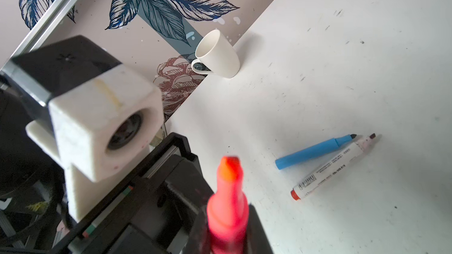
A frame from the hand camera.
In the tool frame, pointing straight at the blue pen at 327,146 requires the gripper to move down.
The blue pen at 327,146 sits 239 millimeters from the gripper's fingertips.
